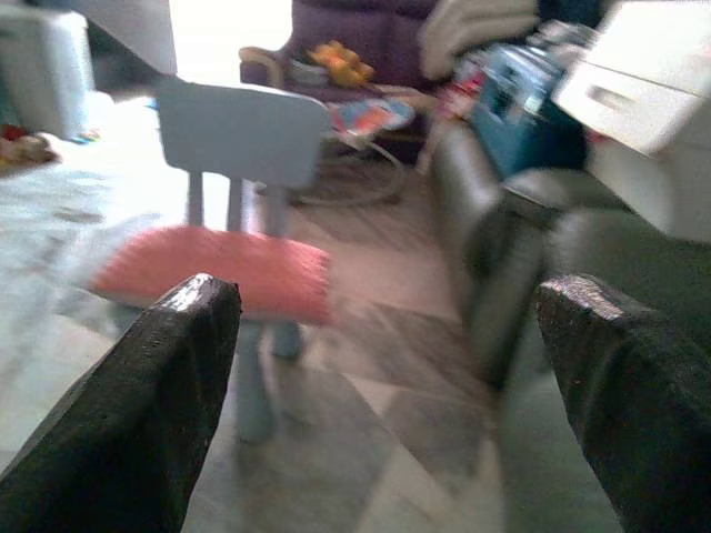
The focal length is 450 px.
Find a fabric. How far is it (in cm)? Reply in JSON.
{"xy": [280, 274], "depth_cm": 84.8}
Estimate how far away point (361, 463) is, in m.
0.922
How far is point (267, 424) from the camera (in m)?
0.933
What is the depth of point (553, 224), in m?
0.809
